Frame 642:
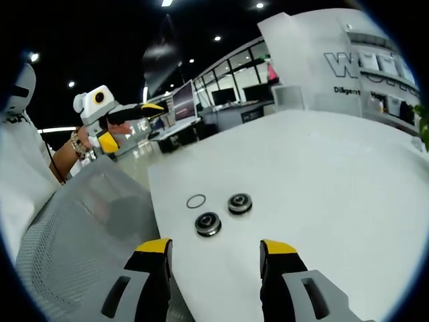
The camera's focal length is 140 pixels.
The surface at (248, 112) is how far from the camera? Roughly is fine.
Somewhere near 219 centimeters.
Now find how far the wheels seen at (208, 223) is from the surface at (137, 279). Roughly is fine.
Roughly 17 centimeters.
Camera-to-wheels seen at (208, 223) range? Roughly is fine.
21 centimeters from the camera.
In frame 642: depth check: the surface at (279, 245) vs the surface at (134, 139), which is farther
The surface at (134, 139) is further away.
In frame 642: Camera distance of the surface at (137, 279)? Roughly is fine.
Close to 5 centimeters.
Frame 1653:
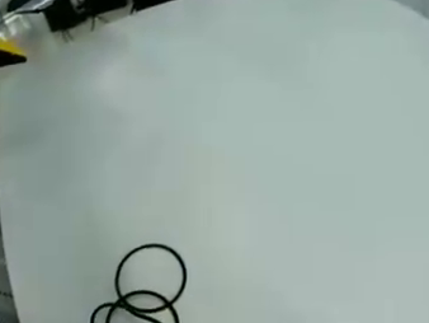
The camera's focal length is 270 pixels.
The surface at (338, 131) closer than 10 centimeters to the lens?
no
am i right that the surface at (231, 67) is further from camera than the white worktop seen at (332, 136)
yes
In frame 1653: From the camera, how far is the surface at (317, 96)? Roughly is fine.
Around 25 centimeters.
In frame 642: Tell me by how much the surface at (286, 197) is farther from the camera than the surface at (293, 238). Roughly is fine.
Around 7 centimeters, I think.
